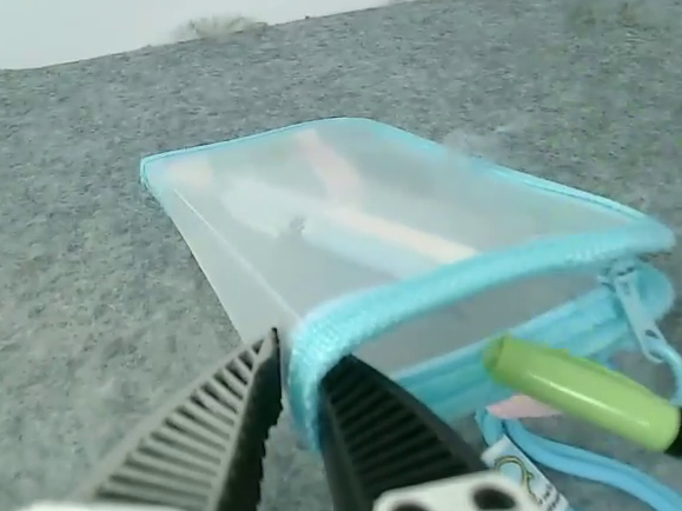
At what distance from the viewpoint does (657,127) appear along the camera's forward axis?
31.0 cm

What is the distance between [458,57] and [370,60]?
0.202ft

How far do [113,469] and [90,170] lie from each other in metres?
0.260

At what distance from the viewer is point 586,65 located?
0.358 m

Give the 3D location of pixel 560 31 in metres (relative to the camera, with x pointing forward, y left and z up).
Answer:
(0.390, -0.160, 0.164)

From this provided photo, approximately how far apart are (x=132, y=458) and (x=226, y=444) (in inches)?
0.58

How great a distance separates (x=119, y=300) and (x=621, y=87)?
1.053ft

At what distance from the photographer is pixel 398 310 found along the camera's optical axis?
113 millimetres

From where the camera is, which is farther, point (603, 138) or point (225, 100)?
point (225, 100)

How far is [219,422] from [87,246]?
0.660 feet

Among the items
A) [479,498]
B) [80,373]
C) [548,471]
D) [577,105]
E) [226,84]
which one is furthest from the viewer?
[226,84]

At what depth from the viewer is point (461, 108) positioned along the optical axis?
33.0cm

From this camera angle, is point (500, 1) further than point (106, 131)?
Yes

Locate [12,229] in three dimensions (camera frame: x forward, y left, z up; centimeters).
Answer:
(27.5, 16.9, 1.4)

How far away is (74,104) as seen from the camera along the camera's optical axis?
0.352 meters

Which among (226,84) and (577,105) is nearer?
(577,105)

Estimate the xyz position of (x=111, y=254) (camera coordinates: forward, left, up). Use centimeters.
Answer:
(25.9, 11.2, 0.0)

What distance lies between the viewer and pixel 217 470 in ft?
0.274

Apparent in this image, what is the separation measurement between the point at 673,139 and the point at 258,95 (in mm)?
250

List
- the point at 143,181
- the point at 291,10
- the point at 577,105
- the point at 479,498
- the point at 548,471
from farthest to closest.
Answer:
the point at 291,10, the point at 577,105, the point at 143,181, the point at 548,471, the point at 479,498

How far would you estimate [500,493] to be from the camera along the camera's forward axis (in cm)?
7.6

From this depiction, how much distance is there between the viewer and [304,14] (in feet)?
1.373

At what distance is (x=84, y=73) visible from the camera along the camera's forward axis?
14.89 inches
